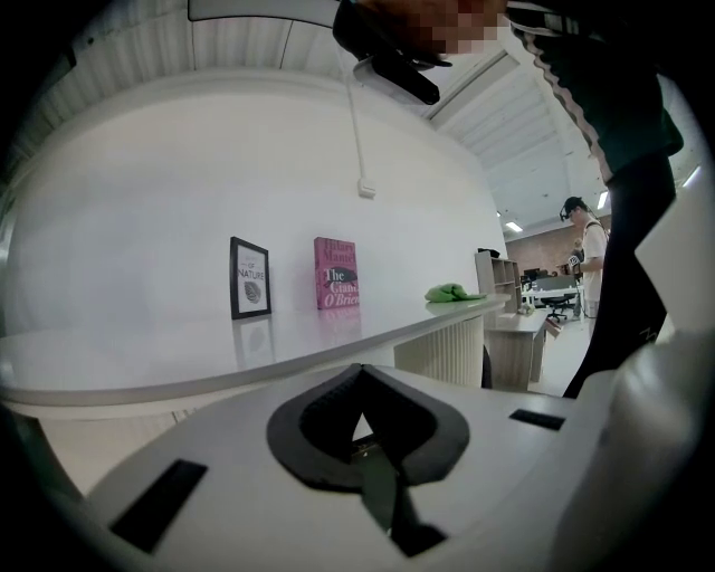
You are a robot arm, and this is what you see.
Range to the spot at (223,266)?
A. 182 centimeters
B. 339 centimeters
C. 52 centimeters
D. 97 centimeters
C

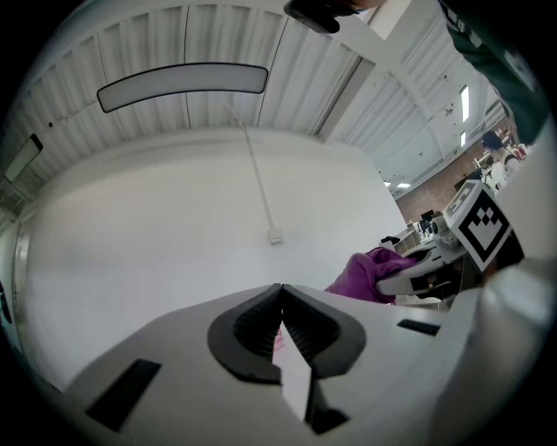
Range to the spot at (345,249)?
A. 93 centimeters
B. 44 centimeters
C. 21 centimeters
A

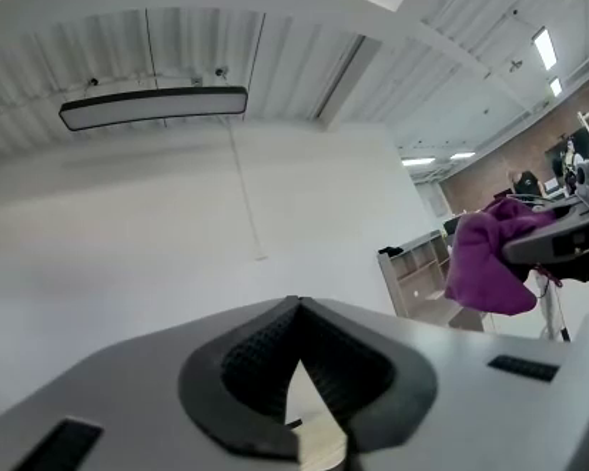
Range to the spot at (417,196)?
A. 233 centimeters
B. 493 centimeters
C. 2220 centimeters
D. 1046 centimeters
A

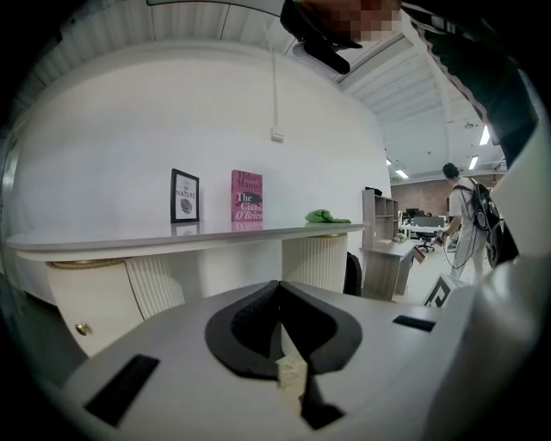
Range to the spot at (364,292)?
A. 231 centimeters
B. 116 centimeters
B

